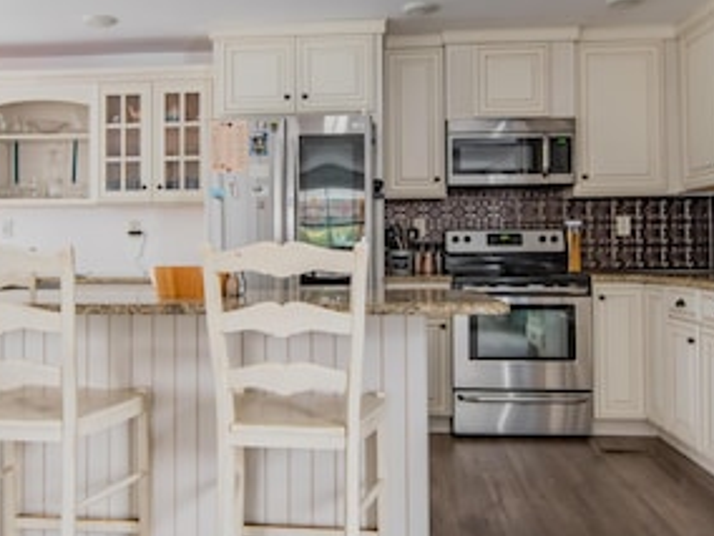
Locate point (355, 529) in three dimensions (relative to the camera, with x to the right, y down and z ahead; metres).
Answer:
(0.00, 0.64, 1.65)

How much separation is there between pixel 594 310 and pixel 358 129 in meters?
1.70

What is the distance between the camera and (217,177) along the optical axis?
3.94 metres

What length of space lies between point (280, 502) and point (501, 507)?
3.62 ft

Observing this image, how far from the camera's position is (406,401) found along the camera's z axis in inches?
82.1

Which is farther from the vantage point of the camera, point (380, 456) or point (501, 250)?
point (501, 250)

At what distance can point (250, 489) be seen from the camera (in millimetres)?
2133

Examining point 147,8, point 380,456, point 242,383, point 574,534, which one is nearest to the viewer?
point 242,383

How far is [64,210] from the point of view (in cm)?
465

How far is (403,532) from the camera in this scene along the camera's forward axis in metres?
2.11

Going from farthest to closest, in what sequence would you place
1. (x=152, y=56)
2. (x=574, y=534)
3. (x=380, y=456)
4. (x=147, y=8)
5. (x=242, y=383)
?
(x=152, y=56), (x=147, y=8), (x=574, y=534), (x=380, y=456), (x=242, y=383)

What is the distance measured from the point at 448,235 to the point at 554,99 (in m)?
1.06

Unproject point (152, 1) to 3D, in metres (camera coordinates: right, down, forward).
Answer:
(-1.11, -1.44, 3.62)

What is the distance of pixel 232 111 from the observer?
4.00m

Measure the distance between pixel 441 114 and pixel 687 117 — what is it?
4.84 feet

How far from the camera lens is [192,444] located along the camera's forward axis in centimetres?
216

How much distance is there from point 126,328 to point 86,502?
554 millimetres

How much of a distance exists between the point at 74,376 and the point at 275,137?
234 centimetres

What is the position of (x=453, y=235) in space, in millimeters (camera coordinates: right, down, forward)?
(625, -212, 4322)

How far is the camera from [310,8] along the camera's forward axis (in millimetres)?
3690

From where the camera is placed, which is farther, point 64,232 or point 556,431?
point 64,232

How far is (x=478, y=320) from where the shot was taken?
384cm

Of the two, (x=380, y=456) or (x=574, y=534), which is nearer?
(x=380, y=456)
